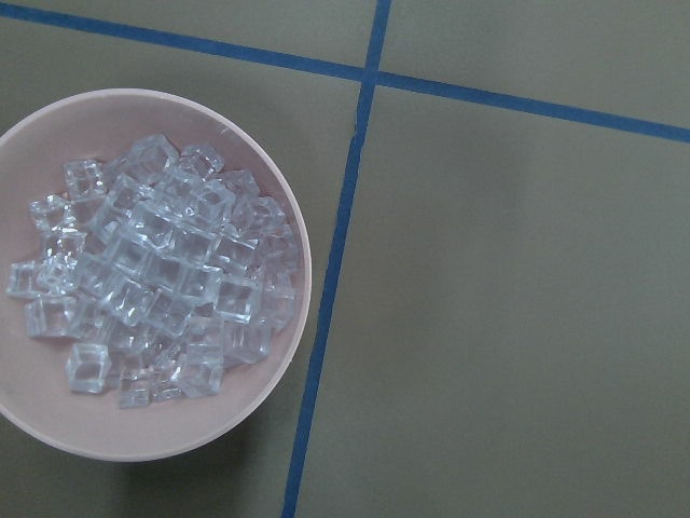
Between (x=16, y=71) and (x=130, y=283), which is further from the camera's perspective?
(x=16, y=71)

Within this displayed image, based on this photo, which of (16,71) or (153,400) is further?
(16,71)

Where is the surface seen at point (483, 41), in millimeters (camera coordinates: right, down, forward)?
(101, -158, 365)

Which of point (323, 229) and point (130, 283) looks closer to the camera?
point (130, 283)

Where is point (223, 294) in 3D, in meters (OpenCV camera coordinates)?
(-0.076, 0.023, 0.310)

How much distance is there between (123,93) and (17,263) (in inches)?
5.27

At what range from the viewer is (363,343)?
367 millimetres

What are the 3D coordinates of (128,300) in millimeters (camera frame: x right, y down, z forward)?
(-136, 27, 312)

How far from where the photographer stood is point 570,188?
366mm

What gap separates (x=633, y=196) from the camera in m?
0.37

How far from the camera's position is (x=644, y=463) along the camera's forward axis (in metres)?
0.37

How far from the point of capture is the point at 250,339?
317 mm

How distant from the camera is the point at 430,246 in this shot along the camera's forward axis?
36.7cm

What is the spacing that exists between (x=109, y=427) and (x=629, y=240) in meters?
0.38

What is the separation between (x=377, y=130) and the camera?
366 millimetres

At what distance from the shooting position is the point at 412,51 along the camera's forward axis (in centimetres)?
36.5

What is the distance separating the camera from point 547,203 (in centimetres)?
36.6

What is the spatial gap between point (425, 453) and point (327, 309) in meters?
0.13

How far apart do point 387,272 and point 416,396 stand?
0.09 m

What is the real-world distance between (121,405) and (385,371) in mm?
179

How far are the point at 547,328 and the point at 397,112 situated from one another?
0.19 metres
